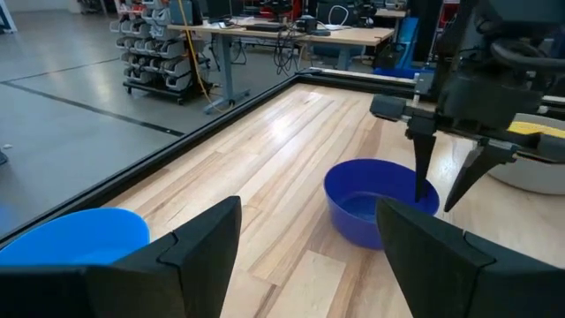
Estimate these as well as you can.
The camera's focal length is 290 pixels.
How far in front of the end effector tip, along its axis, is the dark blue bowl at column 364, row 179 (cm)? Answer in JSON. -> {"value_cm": 23.6}
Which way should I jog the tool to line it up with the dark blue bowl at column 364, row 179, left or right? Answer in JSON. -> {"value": "right"}
